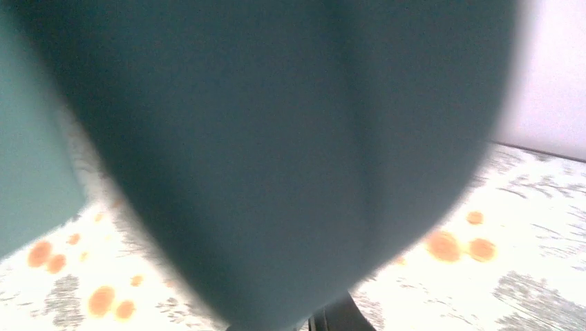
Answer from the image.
point (448, 269) z-depth - 0.332 m.
point (573, 162) z distance from camera - 0.361 m.
measured depth of point (19, 275) - 0.431 m.
point (224, 48) depth value - 0.108 m.
deeper object, point (509, 316) vs point (548, 149) - Point (548, 149).
